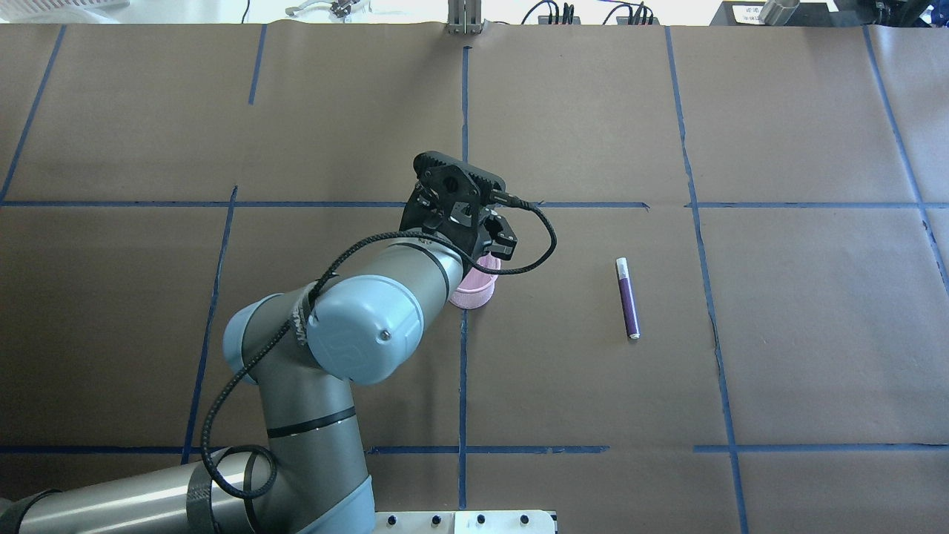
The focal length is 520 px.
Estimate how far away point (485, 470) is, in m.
0.744
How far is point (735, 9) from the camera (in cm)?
111.1
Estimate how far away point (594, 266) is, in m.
0.859
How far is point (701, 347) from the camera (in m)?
0.815
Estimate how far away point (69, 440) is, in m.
0.756
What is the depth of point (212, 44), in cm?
102.1
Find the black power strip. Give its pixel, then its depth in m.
(553, 17), 1.133 m
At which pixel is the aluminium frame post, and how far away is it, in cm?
(464, 16), 99.3 cm
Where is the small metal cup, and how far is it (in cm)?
(777, 12), 107.7 cm
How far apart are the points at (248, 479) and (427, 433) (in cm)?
36.6
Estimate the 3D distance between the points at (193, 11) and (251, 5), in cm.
13.3
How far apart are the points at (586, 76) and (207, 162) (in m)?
0.717
